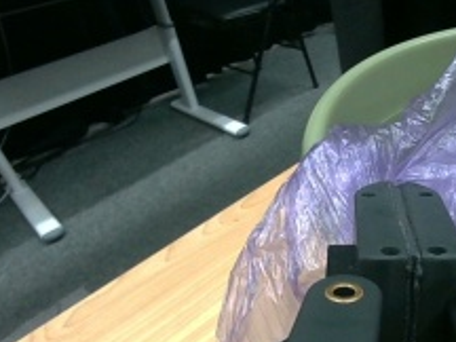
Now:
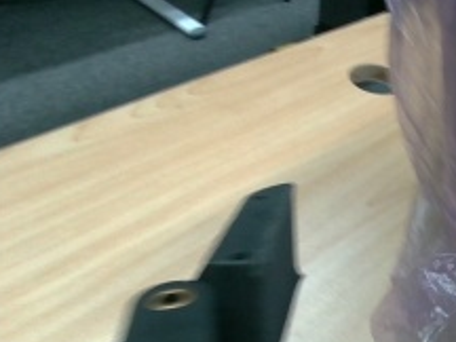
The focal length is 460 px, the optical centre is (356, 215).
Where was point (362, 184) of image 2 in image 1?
hidden
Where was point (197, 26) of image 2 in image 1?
[241, 126]
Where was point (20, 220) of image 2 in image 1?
[139, 325]
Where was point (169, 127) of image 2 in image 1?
[231, 238]
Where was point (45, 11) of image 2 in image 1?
[117, 140]
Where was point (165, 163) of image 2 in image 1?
[232, 266]
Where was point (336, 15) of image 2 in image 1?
hidden
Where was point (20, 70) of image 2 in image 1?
[102, 194]
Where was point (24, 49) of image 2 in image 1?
[104, 176]
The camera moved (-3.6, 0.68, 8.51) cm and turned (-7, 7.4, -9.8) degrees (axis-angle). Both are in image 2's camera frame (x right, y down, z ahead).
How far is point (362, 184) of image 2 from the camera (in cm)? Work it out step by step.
Same point in image 1: hidden, so can't triangulate
Estimated depth ~ 30.7 cm
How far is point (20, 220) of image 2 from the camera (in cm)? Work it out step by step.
Same point in image 1: (139, 325)
Lens distortion: too large to triangulate
Estimated depth ~ 24.8 cm
